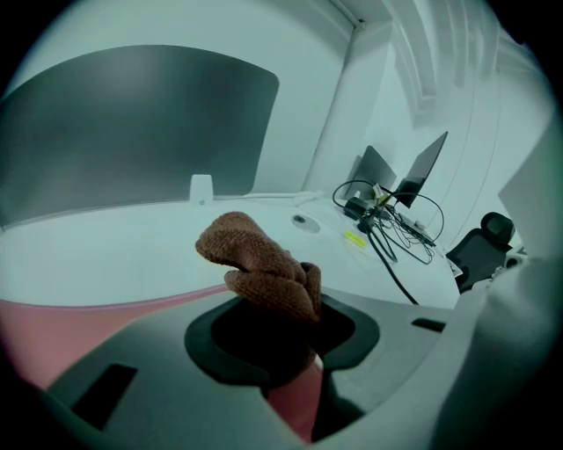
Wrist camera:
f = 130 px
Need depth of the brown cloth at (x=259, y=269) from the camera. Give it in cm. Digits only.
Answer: 6.8
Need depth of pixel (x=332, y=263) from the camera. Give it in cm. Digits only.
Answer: 19.9
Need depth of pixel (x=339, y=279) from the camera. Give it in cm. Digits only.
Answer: 17.3
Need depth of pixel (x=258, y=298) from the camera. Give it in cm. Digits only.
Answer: 6.1
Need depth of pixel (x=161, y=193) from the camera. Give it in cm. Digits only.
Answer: 17.4
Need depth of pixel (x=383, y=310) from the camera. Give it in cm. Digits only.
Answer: 14.3
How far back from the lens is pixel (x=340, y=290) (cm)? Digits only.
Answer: 15.7
